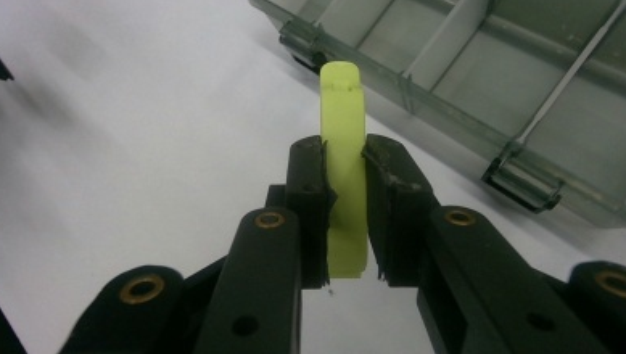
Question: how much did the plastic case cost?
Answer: i can't tell what it cost from a photo.

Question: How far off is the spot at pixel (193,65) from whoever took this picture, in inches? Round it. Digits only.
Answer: 9

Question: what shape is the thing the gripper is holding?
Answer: it's a long, narrow bar shape with rounded corners at the top.

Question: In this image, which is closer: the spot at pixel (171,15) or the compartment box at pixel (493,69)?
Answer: compartment box at pixel (493,69)

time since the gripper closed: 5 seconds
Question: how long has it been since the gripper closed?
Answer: it's been 5 seconds.

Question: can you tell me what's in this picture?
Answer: a black two-fingered gripper is holding a yellow-green object over a white surface, with part of a clear divided plastic case at the top right.

